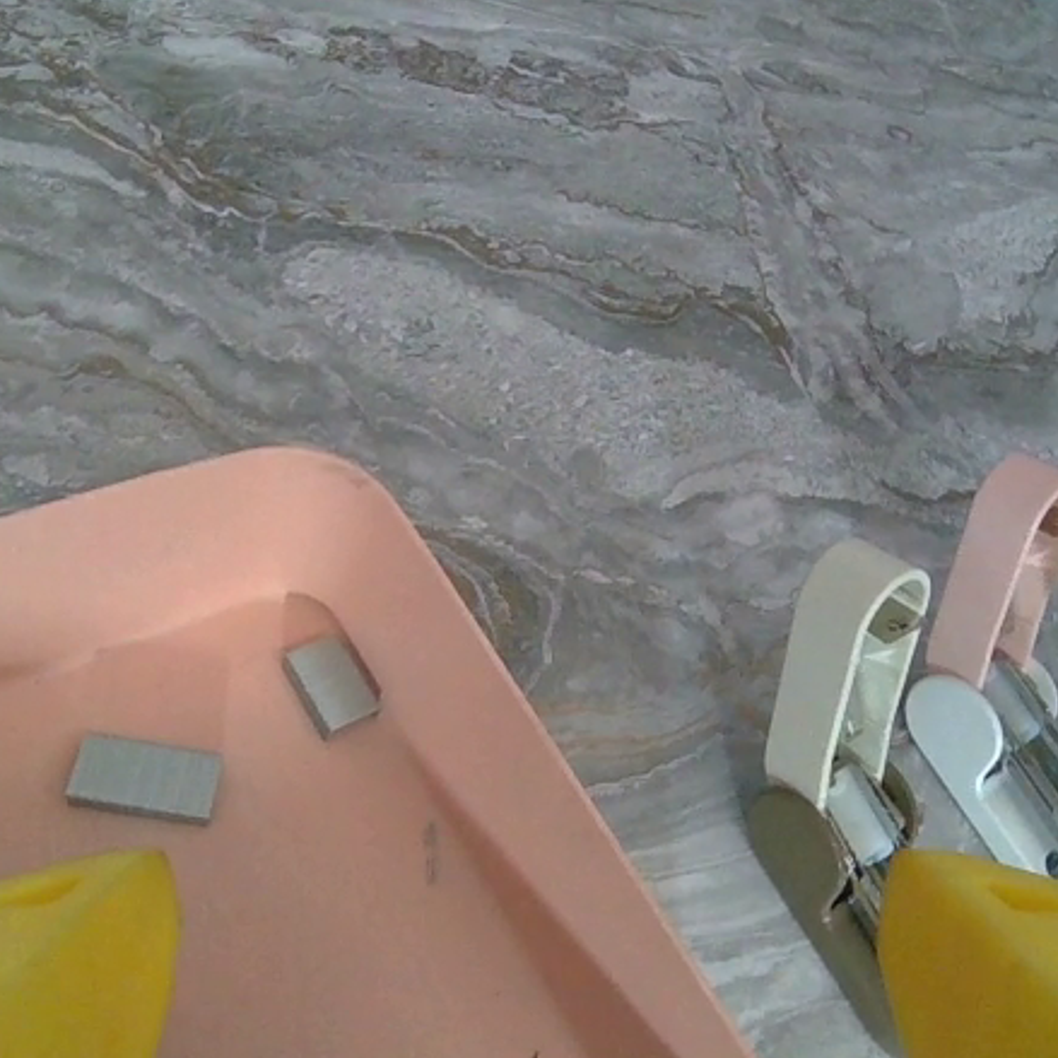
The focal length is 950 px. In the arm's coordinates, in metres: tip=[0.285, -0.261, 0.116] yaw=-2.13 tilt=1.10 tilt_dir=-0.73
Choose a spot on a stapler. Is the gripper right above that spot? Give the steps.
Stapler: pixel (832, 818)
Spot straight below the gripper: (361, 1045)
Gap right in the picture ≈ 0.091 m
Gap up in the picture ≈ 0.044 m
Picture right, in the arm's axes = (cos(yaw), sin(yaw)) = (cos(-2.13), sin(-2.13)) = (-0.531, -0.848)
Picture up, in the arm's axes = (-sin(yaw), cos(yaw)) = (0.848, -0.531)
Move = gap right · picture right + gap up · picture up = 0.091 · (-0.531, -0.848) + 0.044 · (0.848, -0.531) = (-0.011, -0.101) m
Target = tip + move = (0.285, -0.261) + (-0.011, -0.101) = (0.274, -0.362) m
Length of the move = √((-0.011)² + (-0.101)²) = 0.102 m
Lined up (within 0.02 m)? 0.102 ≥ 0.02, so no
